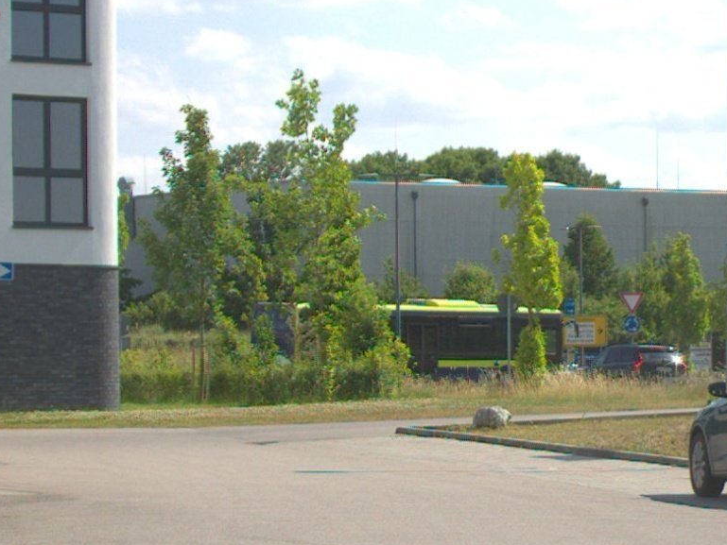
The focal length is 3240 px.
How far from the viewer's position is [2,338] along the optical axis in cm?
6209

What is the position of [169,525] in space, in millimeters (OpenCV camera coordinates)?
(-1404, 1830, 23571)

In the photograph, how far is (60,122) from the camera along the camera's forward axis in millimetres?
63158

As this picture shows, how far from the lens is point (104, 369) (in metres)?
63.2

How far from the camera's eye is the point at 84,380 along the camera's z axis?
6302 cm

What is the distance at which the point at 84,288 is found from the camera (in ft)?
207

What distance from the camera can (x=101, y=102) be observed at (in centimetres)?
6389

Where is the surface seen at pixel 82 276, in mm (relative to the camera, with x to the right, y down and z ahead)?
(-5421, 83, 62995)

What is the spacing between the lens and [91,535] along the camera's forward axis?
22.5 m

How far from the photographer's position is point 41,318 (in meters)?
62.6

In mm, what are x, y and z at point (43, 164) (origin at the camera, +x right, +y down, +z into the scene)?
(-6144, -2050, 62740)

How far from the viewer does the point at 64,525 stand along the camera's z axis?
23.6 m
